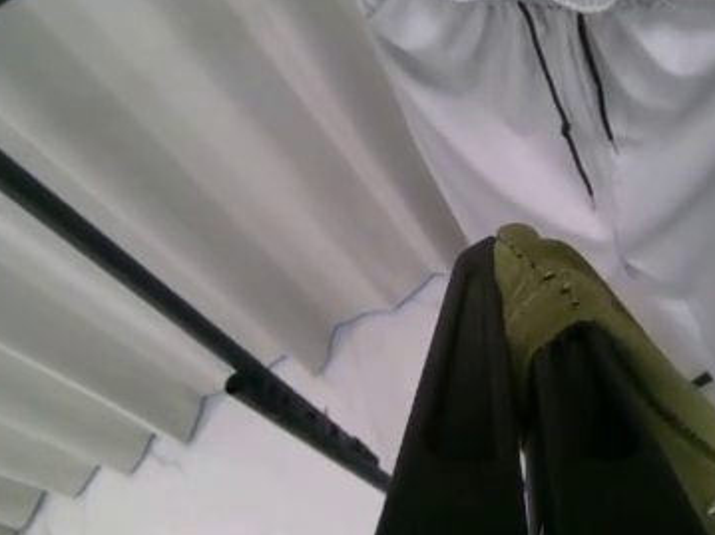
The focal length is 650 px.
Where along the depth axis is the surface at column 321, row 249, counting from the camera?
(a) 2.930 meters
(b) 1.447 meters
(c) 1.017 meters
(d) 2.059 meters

b

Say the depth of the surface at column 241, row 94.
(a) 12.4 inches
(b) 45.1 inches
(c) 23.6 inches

b

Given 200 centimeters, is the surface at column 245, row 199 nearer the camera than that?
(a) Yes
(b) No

a

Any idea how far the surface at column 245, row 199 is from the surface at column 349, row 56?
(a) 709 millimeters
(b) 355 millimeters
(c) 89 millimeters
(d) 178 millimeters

b

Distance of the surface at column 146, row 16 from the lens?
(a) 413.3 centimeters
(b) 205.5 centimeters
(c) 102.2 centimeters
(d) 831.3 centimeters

c

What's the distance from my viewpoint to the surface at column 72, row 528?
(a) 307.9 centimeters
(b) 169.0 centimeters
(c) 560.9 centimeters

b

